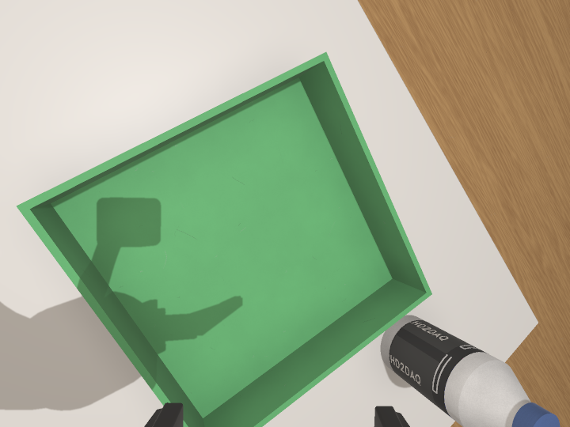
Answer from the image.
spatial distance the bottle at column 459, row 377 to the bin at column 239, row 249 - 8.0 inches.
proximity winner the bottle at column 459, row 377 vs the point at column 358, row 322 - The bottle at column 459, row 377.
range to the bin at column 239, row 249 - 12.4 inches.
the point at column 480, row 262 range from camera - 16.4 inches.
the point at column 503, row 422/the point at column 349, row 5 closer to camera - The point at column 503, row 422.
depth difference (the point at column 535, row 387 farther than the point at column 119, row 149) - 53.8 inches.
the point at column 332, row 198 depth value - 13.4 inches.
